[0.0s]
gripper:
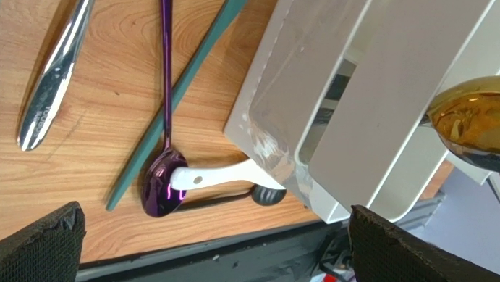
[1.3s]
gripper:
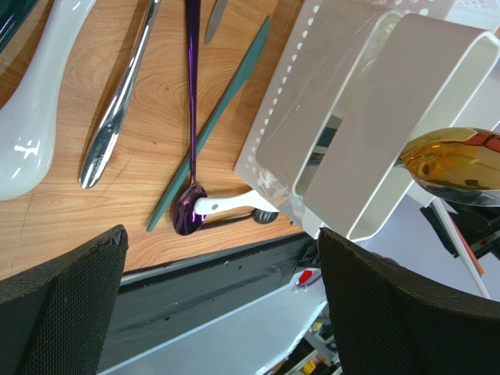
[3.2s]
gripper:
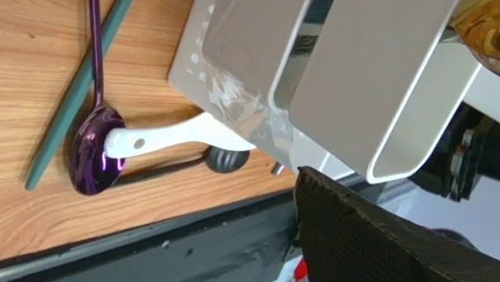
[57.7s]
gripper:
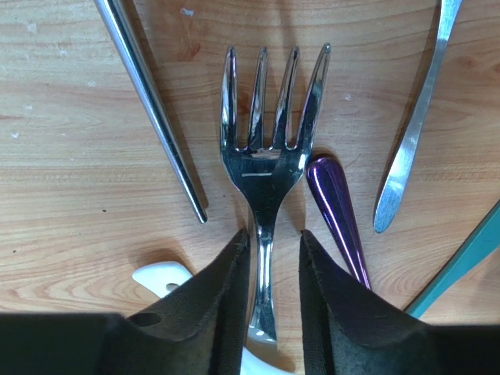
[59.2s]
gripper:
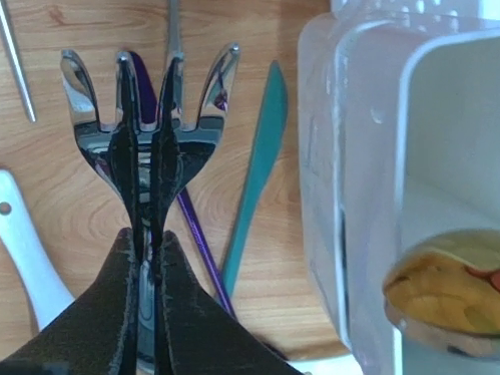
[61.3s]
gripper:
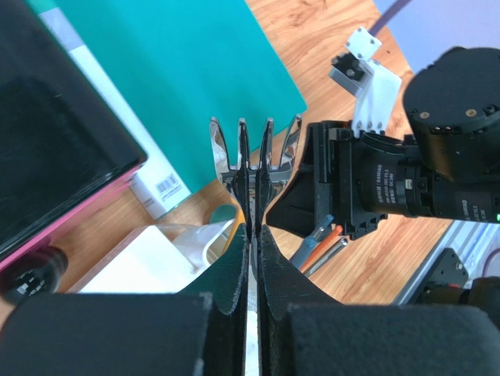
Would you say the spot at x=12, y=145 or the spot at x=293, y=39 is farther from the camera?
The spot at x=293, y=39.
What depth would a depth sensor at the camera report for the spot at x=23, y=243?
170 millimetres.
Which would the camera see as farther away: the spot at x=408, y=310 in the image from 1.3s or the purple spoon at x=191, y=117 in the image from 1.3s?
The purple spoon at x=191, y=117 in the image from 1.3s.
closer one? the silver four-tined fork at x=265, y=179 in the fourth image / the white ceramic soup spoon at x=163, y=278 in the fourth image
The silver four-tined fork.
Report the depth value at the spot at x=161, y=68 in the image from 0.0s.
267 millimetres.
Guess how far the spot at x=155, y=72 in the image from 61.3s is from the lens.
376 millimetres.
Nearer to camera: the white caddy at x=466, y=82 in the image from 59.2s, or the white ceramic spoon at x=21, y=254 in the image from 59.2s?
The white caddy.
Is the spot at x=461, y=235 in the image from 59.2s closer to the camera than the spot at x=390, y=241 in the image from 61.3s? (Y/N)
Y.
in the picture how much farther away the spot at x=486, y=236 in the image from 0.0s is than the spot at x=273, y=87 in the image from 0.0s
605 millimetres.
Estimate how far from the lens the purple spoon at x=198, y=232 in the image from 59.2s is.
313 millimetres.
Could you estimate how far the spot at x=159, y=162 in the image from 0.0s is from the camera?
297 millimetres.
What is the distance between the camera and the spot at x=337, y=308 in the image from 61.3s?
32 millimetres.
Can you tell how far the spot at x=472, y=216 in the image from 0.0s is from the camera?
882 millimetres.
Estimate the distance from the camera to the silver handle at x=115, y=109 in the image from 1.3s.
196 millimetres.
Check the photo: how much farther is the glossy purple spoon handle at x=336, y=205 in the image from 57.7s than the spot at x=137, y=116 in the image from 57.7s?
23 millimetres.
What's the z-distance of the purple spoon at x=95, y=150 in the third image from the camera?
288 millimetres.
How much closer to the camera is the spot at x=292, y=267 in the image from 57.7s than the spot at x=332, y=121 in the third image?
47 millimetres.
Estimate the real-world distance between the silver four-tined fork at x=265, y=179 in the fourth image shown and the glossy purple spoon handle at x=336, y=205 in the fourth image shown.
28 millimetres.
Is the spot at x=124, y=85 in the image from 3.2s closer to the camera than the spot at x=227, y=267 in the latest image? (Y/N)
N.
